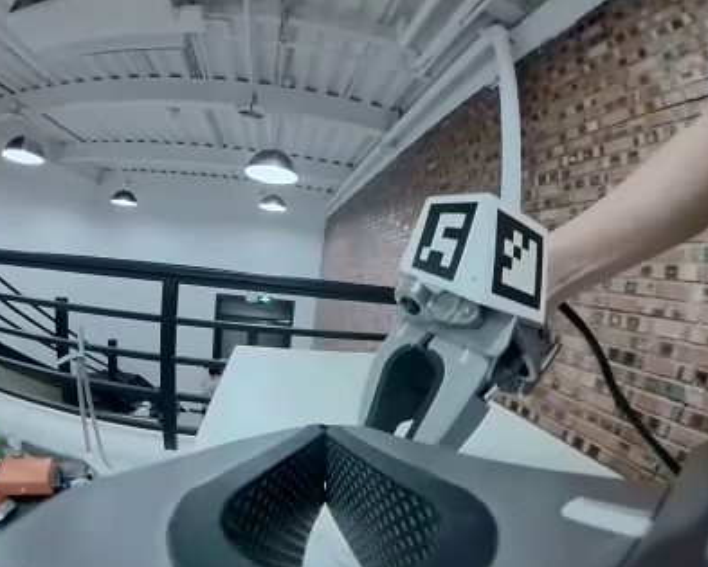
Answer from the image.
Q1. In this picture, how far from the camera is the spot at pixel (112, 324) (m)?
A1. about 4.11 m

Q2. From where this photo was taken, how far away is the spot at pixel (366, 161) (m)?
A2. about 3.34 m

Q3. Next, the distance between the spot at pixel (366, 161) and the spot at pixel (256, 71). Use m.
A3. about 1.66 m

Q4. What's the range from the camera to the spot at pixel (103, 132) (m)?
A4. about 2.99 m

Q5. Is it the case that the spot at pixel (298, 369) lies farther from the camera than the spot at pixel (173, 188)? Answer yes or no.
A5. no

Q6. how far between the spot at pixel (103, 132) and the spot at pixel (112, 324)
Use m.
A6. about 3.58 m

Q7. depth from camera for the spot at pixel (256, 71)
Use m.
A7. about 2.25 m

